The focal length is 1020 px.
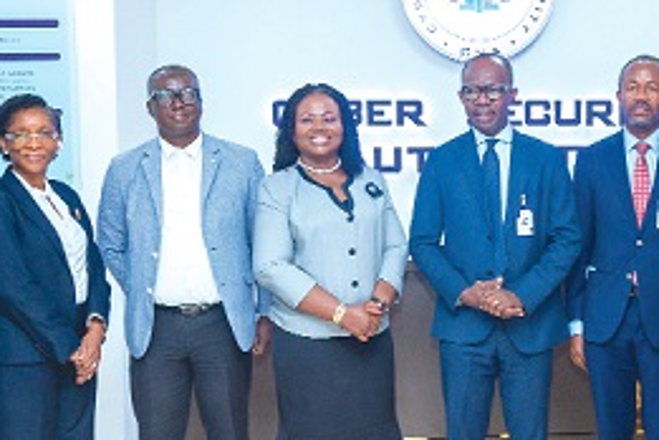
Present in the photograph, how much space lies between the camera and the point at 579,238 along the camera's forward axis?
3341 mm

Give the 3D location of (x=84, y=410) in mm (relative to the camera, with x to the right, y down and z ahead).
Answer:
(-795, 625, 3384)

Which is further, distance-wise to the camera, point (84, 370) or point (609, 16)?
point (609, 16)

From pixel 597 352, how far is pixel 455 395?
0.50 meters

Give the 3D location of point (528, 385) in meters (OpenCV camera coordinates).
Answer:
(0.66, 0.55, 3.33)

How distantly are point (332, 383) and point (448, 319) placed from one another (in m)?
0.44

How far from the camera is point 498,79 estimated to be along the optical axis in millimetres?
3357

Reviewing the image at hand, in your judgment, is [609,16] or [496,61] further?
[609,16]

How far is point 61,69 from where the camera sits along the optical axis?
488 centimetres

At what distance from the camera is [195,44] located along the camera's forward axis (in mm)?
5737

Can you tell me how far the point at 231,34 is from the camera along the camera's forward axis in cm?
573

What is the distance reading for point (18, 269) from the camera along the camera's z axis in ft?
10.4

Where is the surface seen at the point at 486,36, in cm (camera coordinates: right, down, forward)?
(87, -101, 563)

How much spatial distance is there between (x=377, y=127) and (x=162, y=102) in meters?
2.39

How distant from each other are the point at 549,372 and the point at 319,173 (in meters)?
1.02

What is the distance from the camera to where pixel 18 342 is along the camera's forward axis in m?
3.18

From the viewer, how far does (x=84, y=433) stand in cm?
340

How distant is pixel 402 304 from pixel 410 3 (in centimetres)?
217

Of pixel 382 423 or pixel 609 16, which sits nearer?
pixel 382 423

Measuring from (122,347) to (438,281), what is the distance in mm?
2152

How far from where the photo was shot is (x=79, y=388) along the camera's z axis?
337cm
